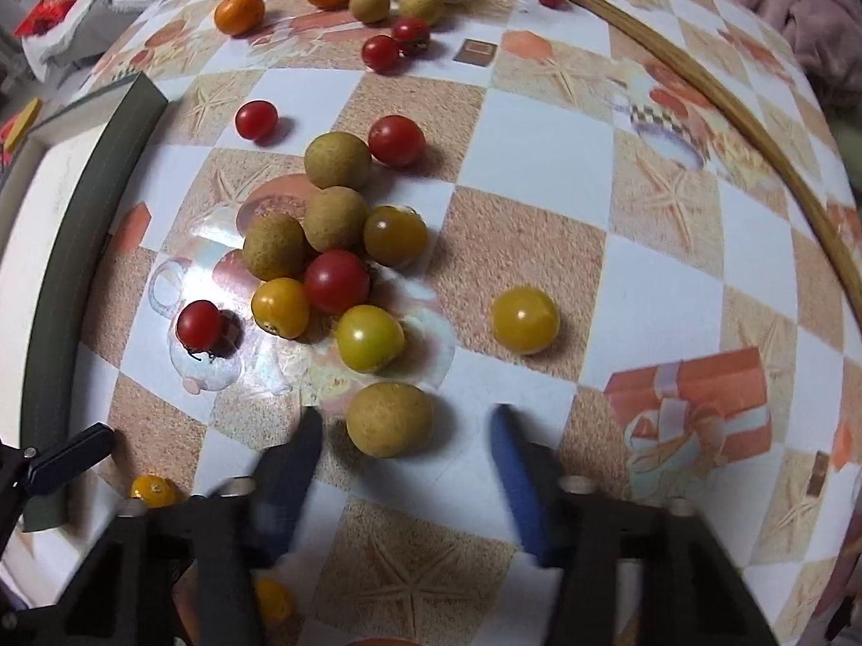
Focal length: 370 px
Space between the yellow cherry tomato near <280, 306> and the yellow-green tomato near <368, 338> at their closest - 1.2 cm
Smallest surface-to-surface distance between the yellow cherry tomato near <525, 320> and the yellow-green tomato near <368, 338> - 2.9 cm
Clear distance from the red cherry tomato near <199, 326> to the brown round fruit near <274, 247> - 2.1 cm
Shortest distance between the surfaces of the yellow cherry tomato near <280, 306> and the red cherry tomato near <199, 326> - 1.8 cm
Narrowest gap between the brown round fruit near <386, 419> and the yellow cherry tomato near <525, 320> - 2.9 cm
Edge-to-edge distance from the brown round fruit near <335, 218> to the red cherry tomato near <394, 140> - 2.0 cm
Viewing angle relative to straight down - 12°
